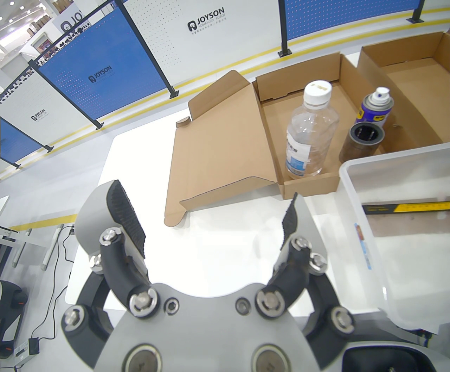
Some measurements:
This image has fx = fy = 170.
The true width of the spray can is 4.5 cm.
